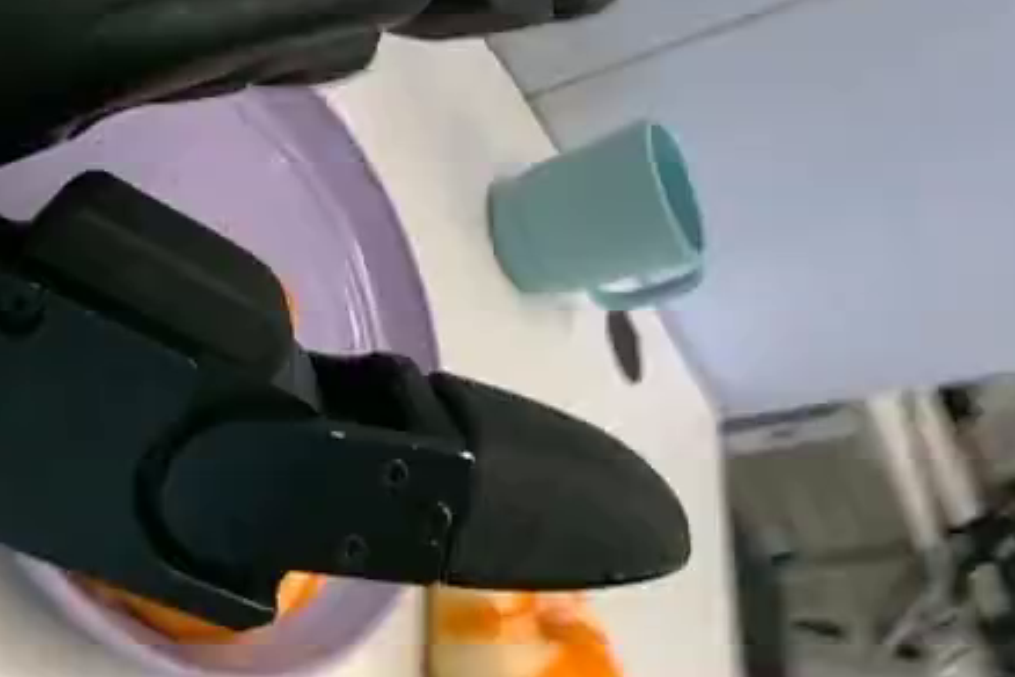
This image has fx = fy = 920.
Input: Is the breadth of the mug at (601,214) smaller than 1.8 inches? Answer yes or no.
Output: No.
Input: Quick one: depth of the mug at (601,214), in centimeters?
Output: 44.2 centimeters.
